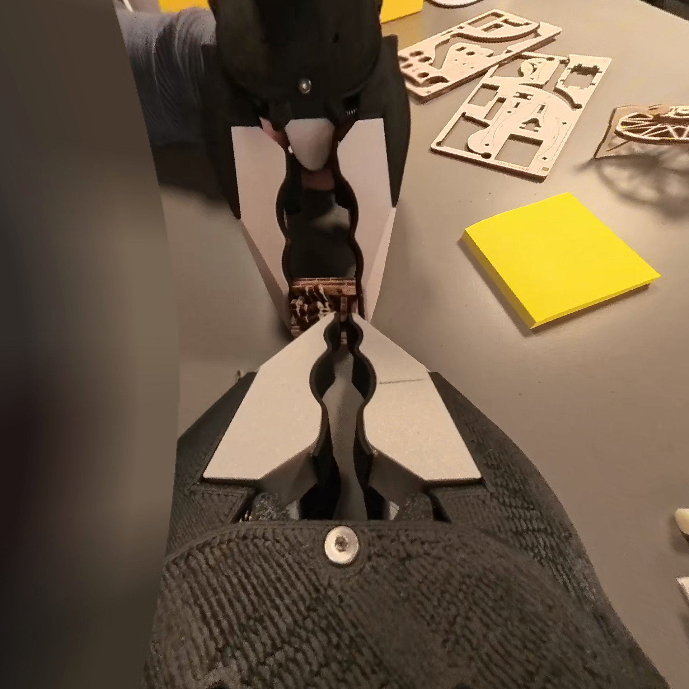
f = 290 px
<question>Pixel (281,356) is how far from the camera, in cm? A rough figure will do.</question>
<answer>10</answer>
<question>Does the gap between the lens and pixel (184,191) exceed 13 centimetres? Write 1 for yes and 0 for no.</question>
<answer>1</answer>
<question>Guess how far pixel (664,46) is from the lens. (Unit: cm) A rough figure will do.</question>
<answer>26</answer>
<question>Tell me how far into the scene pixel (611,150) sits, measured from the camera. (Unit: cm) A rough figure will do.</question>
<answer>21</answer>
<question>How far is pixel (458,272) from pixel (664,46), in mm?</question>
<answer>321</answer>
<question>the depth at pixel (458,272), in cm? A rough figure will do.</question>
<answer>18</answer>
